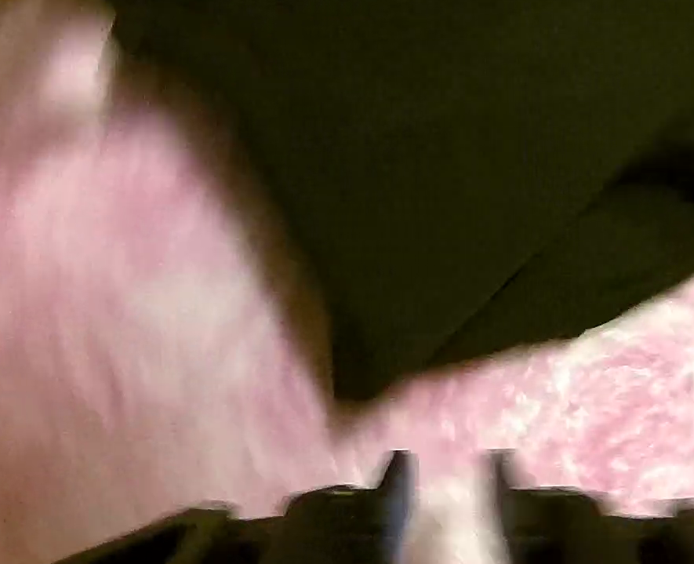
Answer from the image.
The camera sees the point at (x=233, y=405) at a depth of 21.0 cm.
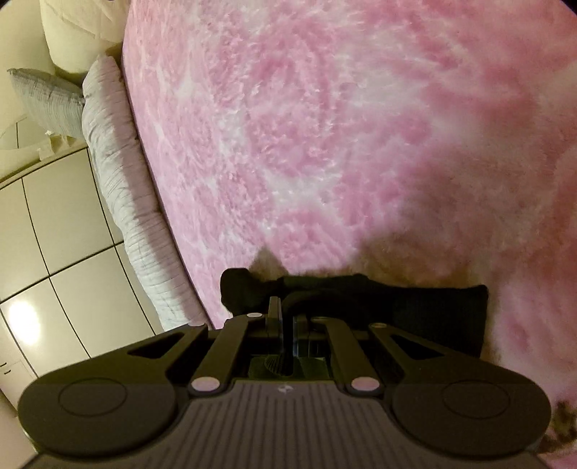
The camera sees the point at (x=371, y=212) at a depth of 15.8 cm.
